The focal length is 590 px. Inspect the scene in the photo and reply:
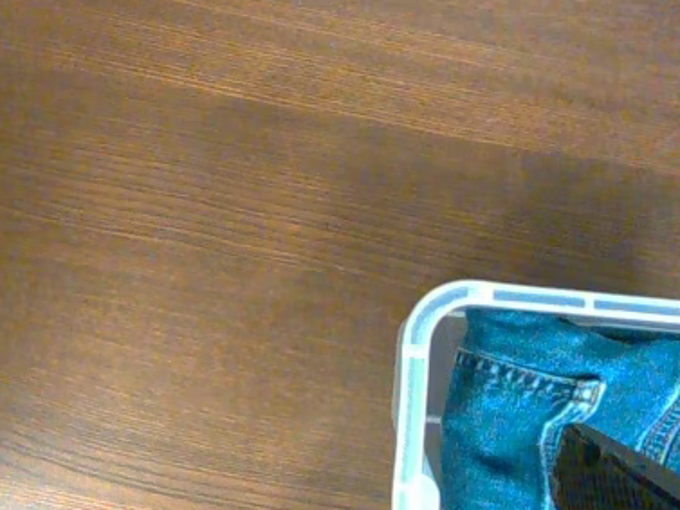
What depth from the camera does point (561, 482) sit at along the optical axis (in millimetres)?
99

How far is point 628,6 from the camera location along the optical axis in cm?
41.2

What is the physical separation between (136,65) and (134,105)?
0.092 feet

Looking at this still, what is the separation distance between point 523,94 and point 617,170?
0.258ft

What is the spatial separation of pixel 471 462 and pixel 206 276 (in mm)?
198

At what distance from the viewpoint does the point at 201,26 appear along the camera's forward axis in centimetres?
39.3

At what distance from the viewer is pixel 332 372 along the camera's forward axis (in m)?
0.386

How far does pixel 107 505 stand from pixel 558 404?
0.938 feet

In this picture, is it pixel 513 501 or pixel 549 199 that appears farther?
pixel 549 199

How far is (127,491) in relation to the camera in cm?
37.4

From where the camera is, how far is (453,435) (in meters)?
0.293

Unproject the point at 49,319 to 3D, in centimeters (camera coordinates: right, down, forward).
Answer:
(-19.6, 4.4, 37.6)

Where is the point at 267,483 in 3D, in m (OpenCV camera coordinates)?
(-0.048, 0.150, 0.380)

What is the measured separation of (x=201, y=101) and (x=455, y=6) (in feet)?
0.603

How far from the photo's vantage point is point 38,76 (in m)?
0.384

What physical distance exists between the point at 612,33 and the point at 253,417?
0.350 meters

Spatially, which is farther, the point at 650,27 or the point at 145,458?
the point at 650,27

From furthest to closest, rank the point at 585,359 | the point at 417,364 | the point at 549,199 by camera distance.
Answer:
the point at 549,199 → the point at 585,359 → the point at 417,364

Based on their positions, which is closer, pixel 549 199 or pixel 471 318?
pixel 471 318

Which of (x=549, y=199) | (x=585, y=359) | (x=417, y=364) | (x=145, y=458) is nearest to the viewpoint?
(x=417, y=364)

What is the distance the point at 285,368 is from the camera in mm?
385

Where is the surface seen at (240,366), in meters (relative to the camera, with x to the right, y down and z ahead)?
(-0.066, 0.074, 0.383)

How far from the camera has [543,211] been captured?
0.401 m
